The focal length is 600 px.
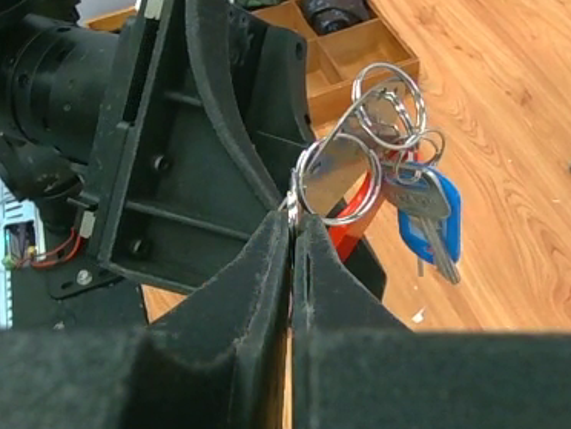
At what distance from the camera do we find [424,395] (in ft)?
0.106

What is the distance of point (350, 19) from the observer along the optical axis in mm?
691

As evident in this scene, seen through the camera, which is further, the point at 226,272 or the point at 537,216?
the point at 537,216

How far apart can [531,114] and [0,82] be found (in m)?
0.572

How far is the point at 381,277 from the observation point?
0.780 feet

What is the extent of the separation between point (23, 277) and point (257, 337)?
584 mm

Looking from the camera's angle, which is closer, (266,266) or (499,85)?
(266,266)

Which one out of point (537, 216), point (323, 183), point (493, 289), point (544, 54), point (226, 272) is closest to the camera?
point (226, 272)

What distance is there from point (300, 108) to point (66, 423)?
0.227 m

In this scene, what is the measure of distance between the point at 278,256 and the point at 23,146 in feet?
1.512

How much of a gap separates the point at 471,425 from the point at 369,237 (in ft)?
1.840

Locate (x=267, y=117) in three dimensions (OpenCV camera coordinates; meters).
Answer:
(-0.007, -0.041, 0.249)

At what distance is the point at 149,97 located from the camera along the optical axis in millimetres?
196

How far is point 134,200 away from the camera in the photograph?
20.3 centimetres

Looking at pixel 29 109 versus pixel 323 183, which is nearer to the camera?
pixel 323 183

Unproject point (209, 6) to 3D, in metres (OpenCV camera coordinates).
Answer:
(-0.025, -0.069, 0.195)

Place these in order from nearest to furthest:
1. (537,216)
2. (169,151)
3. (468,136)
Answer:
1. (169,151)
2. (537,216)
3. (468,136)

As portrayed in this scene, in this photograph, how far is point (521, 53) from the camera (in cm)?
71.4

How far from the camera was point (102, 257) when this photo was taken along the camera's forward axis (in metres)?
0.206

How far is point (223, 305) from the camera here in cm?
9.1

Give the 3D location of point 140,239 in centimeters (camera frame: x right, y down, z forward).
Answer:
(-5.0, 0.8, 21.1)

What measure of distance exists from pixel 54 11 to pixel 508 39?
60.8cm

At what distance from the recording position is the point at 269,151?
243mm
